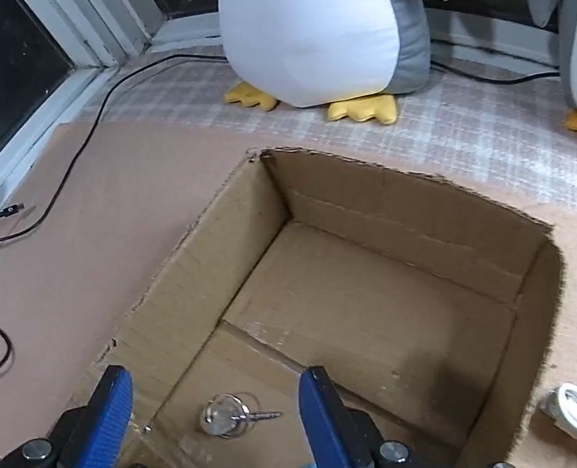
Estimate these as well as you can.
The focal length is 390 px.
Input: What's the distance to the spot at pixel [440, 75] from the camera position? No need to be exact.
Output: The spot at pixel [440, 75] is at a depth of 316 mm.
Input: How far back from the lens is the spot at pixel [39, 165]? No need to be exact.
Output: The z-distance from the camera to the spot at pixel [39, 165] is 410 mm.
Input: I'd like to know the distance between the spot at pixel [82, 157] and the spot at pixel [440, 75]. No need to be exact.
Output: Between the spot at pixel [82, 157] and the spot at pixel [440, 75], the distance is 375 mm.
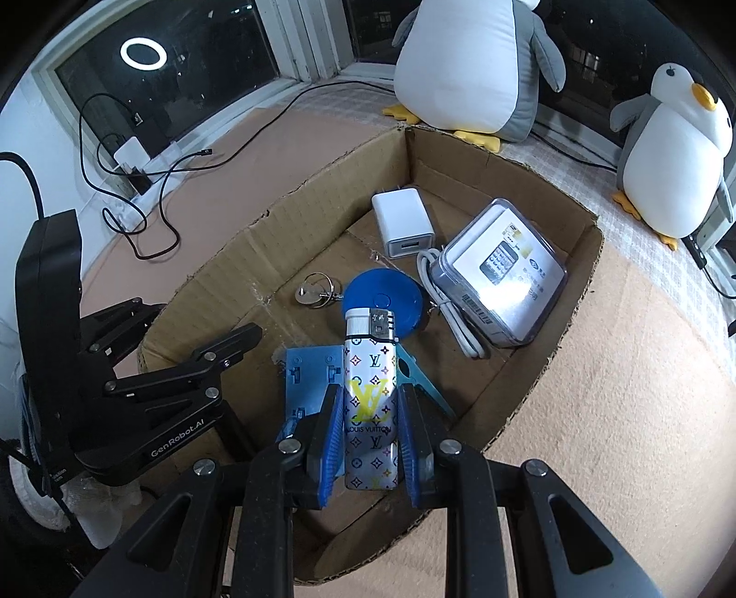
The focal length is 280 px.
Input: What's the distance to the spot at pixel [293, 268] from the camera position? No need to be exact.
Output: The spot at pixel [293, 268] is at a depth of 206 mm.
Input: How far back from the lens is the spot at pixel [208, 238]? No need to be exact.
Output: The z-distance from the camera to the spot at pixel [208, 238] is 253 mm.
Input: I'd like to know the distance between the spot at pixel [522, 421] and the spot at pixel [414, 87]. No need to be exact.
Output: Between the spot at pixel [522, 421] and the spot at pixel [414, 87], the distance is 341 mm.
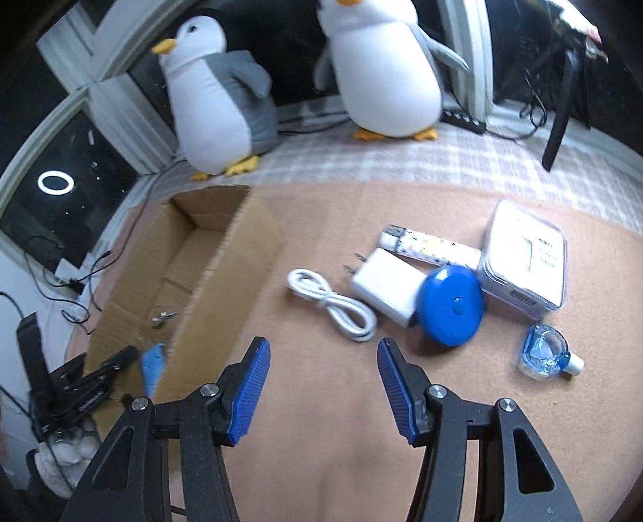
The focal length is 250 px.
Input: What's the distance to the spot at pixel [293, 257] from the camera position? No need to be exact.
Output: The spot at pixel [293, 257] is at a depth of 221 mm.
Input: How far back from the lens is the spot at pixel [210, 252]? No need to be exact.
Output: The z-distance from the camera to the spot at pixel [210, 252] is 257 mm.
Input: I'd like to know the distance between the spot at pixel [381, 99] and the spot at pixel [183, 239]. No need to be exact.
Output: Between the spot at pixel [381, 99] and the spot at pixel [183, 239], the distance is 293 mm.
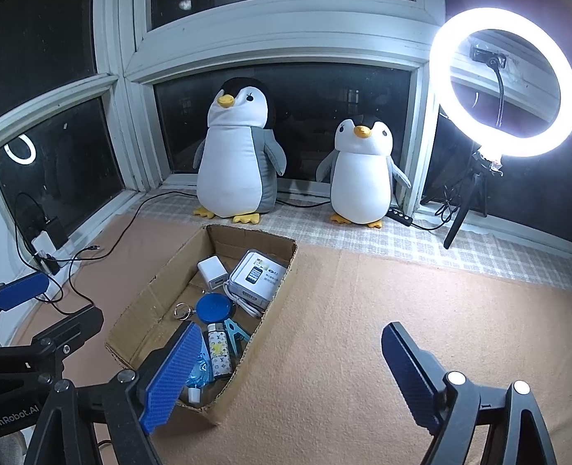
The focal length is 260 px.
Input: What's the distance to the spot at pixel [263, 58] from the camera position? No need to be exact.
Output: The spot at pixel [263, 58] is at a depth of 432 mm.
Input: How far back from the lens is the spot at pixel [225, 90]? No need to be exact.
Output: The z-distance from the camera to the spot at pixel [225, 90] is 446 mm.
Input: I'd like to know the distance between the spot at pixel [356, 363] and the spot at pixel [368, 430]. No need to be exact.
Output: Between the spot at pixel [356, 363] and the spot at pixel [368, 430], the distance is 89 mm.
